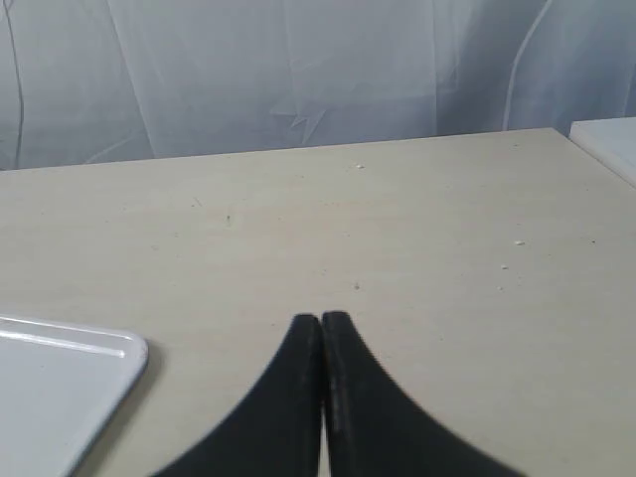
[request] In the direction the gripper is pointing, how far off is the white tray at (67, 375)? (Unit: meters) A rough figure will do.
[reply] 0.20 m.
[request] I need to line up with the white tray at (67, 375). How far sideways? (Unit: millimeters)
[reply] Left by 182 mm.
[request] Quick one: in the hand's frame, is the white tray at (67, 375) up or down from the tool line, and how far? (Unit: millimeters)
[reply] Down by 161 mm.
